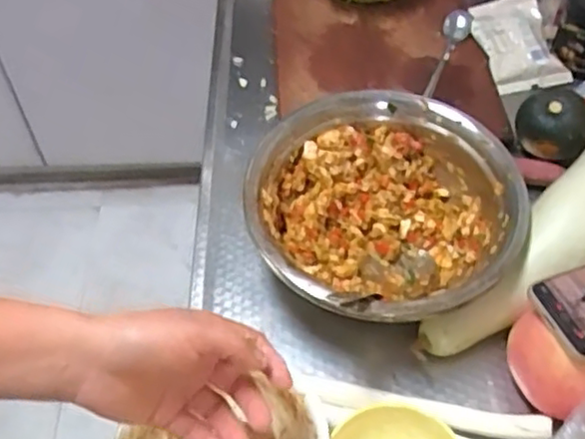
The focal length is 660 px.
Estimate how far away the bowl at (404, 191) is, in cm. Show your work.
Edge pixels: (243, 205), (531, 205)
Real size ≈ 27.3 cm
Size in pixels = 531 - 243 = 288 px
Depth = focal length * real size / size in pixels = 660 * 27.3 / 288 = 62.6 cm
